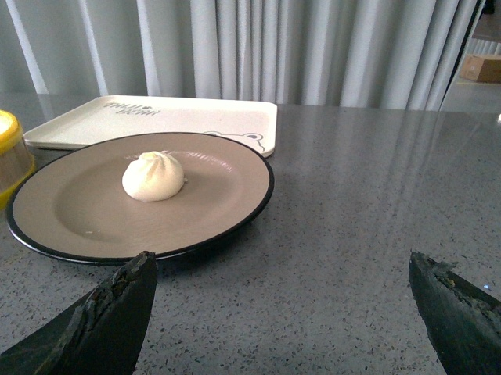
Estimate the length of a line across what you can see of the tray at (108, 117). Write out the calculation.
Physical size ≈ 39.0 cm
Opposite edges: (50, 121), (276, 129)
Size in the image = sqrt((276 - 50)^2 + (129 - 121)^2) = 226 px
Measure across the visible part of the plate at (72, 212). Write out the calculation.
Physical size ≈ 21.1 cm
Opposite edges: (6, 212), (273, 183)
Size in the image = sqrt((273 - 6)^2 + (212 - 183)^2) = 269 px
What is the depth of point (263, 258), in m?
0.267
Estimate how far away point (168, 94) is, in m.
0.725
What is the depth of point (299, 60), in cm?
68.0
